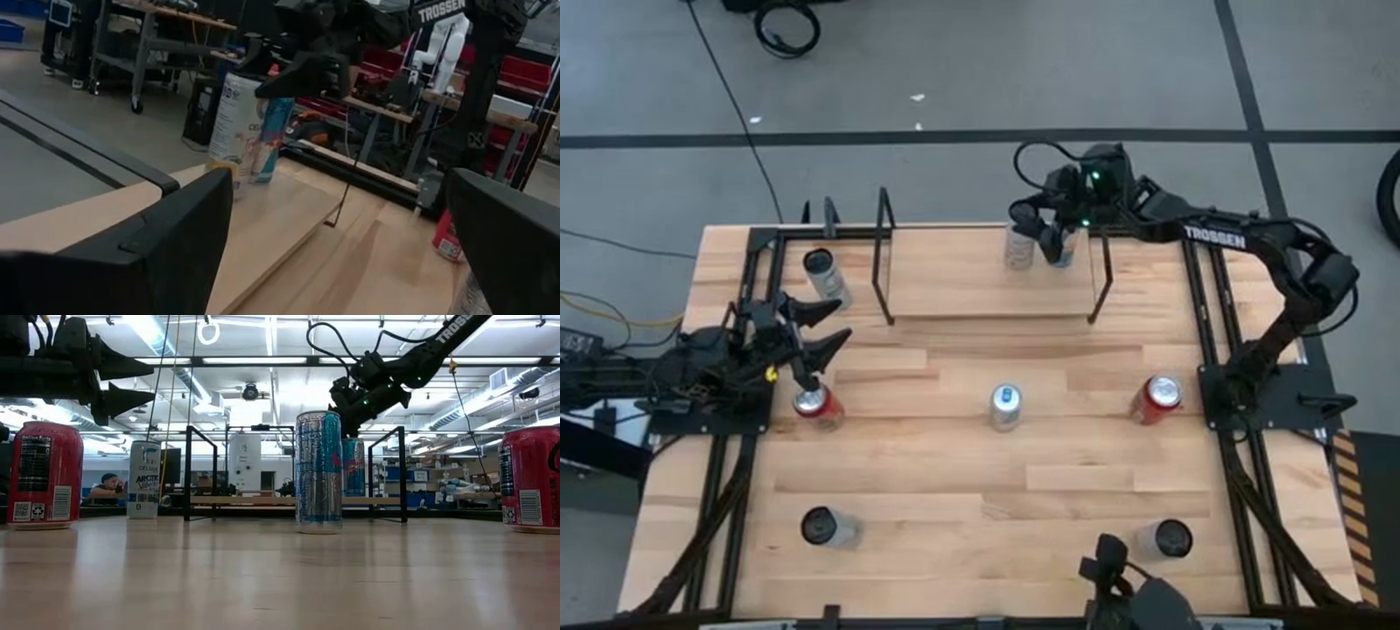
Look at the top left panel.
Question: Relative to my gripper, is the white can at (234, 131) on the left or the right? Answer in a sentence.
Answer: Aligning the TCP with the white can at (234, 131) requires a shift to the left.

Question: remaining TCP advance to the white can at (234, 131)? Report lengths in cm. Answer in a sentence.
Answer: In the pointing direction, the distance still to close between the jaws and the white can at (234, 131) is 31.3 cm.

